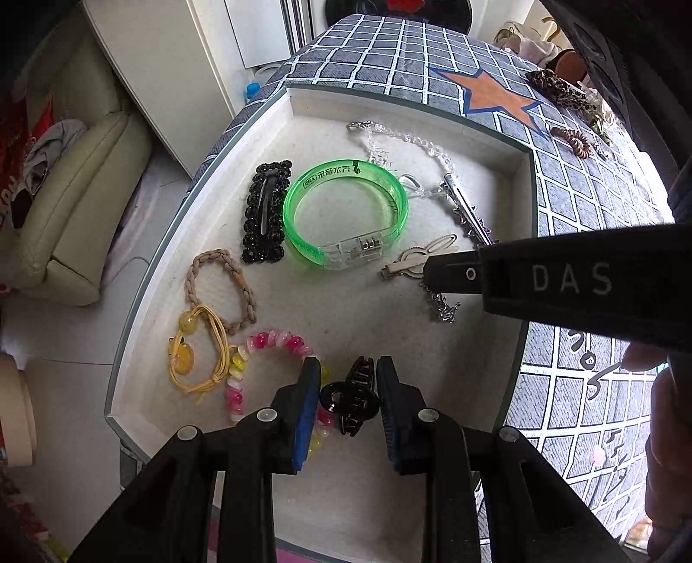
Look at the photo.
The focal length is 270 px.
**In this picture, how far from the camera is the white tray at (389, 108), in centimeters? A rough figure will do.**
I'd say 17 cm.

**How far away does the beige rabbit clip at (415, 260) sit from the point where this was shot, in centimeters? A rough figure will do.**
I'd estimate 15 cm.

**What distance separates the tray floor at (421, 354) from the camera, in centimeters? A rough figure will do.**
It's 14 cm away.

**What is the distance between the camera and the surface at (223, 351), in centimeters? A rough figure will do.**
Around 14 cm.

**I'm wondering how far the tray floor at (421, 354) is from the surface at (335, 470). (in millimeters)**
approx 82 mm

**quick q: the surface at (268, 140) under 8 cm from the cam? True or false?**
False.

